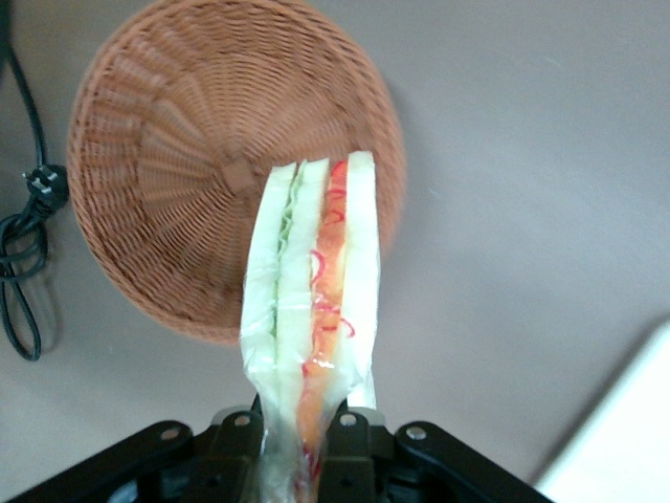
Measure the straight-line distance from the sandwich at 313,314 to the basket at 178,178. about 30.9 centimetres
Is the sandwich at 313,314 further away from the camera than the basket at 178,178? Yes or no? no
How much farther than the surface at 367,293 is the surface at 115,294 from the camera? about 30.0 centimetres
Quick one: depth of the surface at 57,339? about 45.7 centimetres
The surface at 331,70 further away than the surface at 77,27? Yes or no? no
how about the surface at 263,145, is it farther than 26 centimetres from the camera
Yes or no? yes
What depth does the camera see the surface at 398,423 at? about 40.9 centimetres
Please estimate how far the surface at 57,339 lies from the surface at 115,294. about 9.8 centimetres
